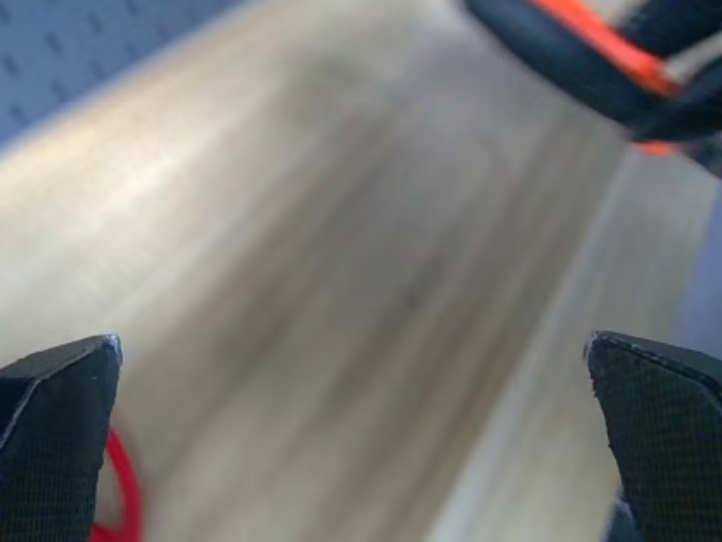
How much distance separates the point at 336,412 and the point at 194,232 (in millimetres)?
101

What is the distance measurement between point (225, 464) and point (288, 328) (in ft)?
0.21

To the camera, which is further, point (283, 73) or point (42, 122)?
point (283, 73)

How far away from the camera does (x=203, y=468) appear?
23.0 cm

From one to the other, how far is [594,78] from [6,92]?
9.84 inches

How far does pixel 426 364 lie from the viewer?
28.4cm

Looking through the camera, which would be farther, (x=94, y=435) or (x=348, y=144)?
(x=348, y=144)

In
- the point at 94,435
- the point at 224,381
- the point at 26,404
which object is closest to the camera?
the point at 26,404

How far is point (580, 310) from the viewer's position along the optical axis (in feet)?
1.07

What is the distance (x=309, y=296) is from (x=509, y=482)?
10.8 centimetres

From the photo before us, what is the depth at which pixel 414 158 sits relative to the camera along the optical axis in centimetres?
36.2

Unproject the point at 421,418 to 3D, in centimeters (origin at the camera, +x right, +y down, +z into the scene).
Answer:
(2.3, 5.8, 26.8)

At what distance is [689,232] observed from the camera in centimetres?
38.6

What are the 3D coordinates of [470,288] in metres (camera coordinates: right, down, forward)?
(0.049, 0.008, 0.316)

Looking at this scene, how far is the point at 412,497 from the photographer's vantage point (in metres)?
0.25

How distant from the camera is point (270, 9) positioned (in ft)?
1.35

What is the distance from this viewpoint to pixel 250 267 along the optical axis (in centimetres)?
28.9

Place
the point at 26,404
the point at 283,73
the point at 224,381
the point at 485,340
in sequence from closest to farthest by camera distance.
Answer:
the point at 26,404, the point at 224,381, the point at 485,340, the point at 283,73

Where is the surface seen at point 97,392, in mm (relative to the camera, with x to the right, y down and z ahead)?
(-37, 17, 92)

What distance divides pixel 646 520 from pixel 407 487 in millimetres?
166

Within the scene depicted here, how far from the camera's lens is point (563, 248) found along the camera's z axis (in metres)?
0.35

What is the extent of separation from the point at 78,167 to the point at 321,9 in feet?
0.66

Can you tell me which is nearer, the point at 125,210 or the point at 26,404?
the point at 26,404
